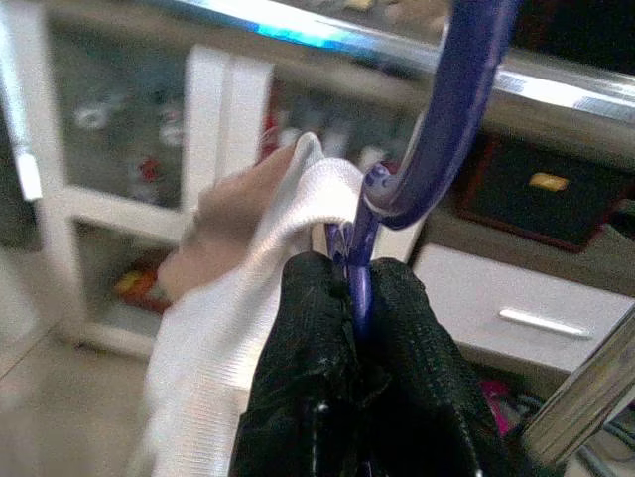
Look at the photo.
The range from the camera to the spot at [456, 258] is 27.6 inches.
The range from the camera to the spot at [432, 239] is 27.7 inches.
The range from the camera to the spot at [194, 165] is 25.8 inches.
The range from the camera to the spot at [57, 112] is 27.0 inches.
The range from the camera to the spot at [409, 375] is 2.4 inches.
